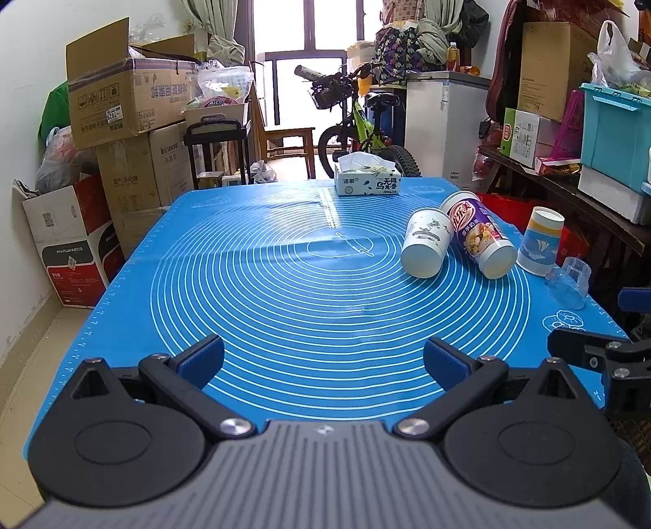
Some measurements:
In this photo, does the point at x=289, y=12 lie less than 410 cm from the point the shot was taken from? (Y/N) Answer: Y.
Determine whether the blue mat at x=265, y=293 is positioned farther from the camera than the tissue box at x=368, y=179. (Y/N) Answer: N.
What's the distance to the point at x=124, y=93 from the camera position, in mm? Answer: That's 590 mm.
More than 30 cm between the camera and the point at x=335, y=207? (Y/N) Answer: Y.
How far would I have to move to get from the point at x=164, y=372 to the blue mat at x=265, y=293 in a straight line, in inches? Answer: I get 10.6 in.
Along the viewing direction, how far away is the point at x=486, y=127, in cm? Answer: 127.6 cm.
